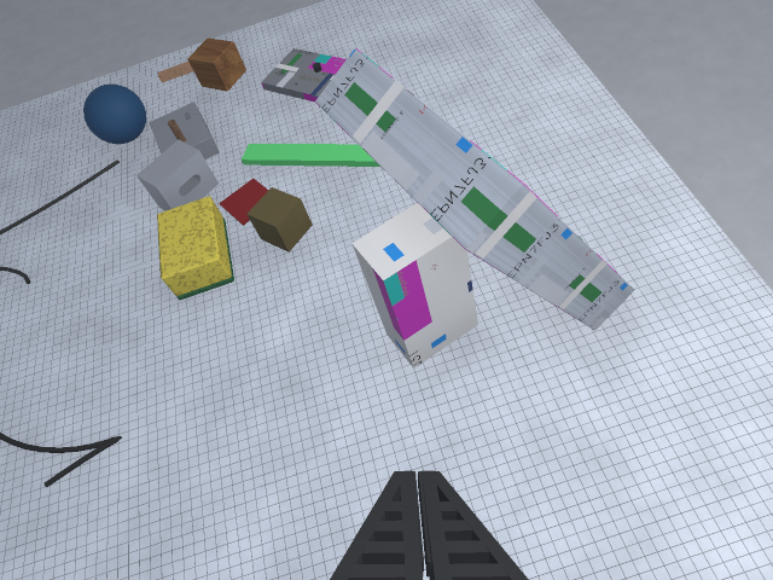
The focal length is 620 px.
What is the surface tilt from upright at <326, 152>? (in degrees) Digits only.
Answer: 90
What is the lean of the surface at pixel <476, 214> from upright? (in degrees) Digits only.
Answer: 61
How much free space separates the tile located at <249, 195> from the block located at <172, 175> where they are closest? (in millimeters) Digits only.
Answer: 26
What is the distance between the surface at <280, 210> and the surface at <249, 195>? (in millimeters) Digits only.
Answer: 92
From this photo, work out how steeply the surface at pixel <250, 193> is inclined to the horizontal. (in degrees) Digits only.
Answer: 0
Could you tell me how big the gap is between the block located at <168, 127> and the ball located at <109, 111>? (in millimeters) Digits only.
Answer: 9
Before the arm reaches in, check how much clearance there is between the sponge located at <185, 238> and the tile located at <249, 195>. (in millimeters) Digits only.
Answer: 9
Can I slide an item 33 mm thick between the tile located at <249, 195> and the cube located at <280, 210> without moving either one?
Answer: Nope
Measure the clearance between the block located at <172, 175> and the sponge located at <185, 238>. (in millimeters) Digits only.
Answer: 23
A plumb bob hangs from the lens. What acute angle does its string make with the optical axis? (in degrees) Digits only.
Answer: 37
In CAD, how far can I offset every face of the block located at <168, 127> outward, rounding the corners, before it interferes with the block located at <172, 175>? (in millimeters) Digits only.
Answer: 16
